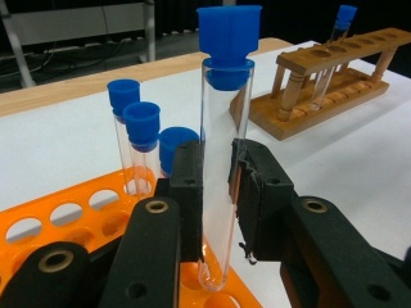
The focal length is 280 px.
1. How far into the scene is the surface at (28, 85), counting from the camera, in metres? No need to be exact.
About 1.46 m
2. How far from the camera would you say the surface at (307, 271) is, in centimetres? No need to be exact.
About 7 cm
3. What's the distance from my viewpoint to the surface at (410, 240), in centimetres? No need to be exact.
About 23 cm
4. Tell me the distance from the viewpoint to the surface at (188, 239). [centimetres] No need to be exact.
About 8 cm
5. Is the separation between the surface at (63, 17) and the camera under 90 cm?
No
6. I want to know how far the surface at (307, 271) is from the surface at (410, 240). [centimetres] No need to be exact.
About 21 cm
